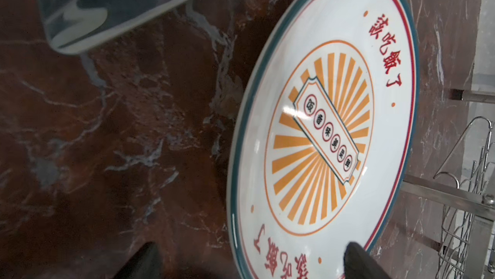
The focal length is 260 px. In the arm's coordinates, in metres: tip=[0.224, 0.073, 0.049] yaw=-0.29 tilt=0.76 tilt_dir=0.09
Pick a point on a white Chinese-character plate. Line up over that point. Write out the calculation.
White Chinese-character plate: at (326, 121)
Where the gripper would land: (196, 212)
Error right in the picture ≈ 0.094 m
Error up in the picture ≈ 0.027 m
Picture right, in the arm's axes = (cos(yaw), sin(yaw)) = (cos(-0.29), sin(-0.29)) = (0.958, -0.286)
Picture up, in the arm's axes = (-sin(yaw), cos(yaw)) = (0.286, 0.958)
Move = error right × picture right + error up × picture up = 0.094 × (0.958, -0.286) + 0.027 × (0.286, 0.958) = (0.098, -0.001) m
Goal = tip + move = (0.224, 0.073) + (0.098, -0.001) = (0.322, 0.072) m
Distance to move = √(0.098² + (-0.001)²) = 0.098 m
Lined up before the move (within 0.02 m)? 0.098 ≥ 0.02, so no
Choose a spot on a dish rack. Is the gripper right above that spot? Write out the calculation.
Dish rack: at (480, 211)
Where the gripper would land: (196, 212)
Error right in the picture ≈ 0.215 m
Error up in the picture ≈ -0.051 m
Picture right, in the arm's axes = (cos(yaw), sin(yaw)) = (cos(-0.29), sin(-0.29)) = (0.958, -0.286)
Picture up, in the arm's axes = (-sin(yaw), cos(yaw)) = (0.286, 0.958)
Move = error right × picture right + error up × picture up = 0.215 × (0.958, -0.286) + (-0.051) × (0.286, 0.958) = (0.191, -0.110) m
Goal = tip + move = (0.224, 0.073) + (0.191, -0.110) = (0.415, -0.037) m
Distance to move = √(0.191² + (-0.110)²) = 0.220 m
Lined up (within 0.02 m)? 0.220 ≥ 0.02, so no
